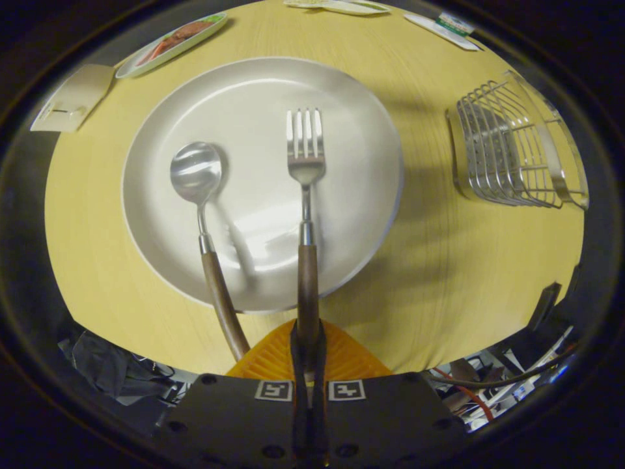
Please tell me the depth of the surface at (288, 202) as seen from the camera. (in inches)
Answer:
Approximately 5.8 in.
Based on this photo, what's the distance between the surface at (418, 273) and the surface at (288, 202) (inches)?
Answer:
Approximately 4.7 in.
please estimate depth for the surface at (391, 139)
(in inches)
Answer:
Approximately 4.7 in.
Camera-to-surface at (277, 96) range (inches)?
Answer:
Approximately 5.2 in.
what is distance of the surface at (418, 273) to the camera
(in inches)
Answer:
Approximately 6.2 in.
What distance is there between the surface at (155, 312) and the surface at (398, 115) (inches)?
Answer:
Approximately 12.7 in.
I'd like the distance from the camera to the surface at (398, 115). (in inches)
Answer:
Approximately 5.6 in.
